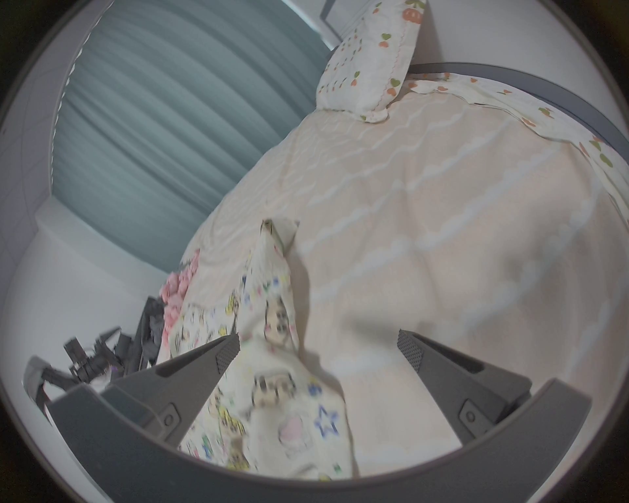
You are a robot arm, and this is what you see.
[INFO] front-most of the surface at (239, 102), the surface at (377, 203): The surface at (377, 203).
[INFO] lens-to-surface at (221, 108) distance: 89.8 cm.
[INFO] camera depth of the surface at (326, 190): 26.7 cm.
